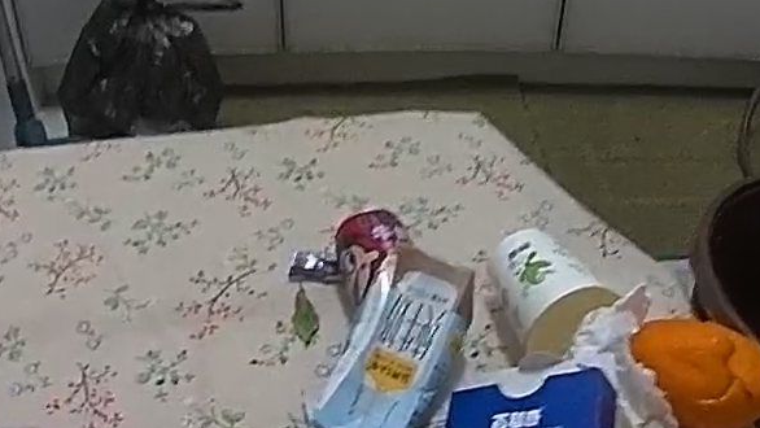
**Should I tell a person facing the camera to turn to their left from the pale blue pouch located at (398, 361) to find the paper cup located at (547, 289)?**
yes

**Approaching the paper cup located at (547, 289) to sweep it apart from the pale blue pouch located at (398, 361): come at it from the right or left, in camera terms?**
left

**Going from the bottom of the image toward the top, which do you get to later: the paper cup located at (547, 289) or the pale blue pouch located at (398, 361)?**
the paper cup

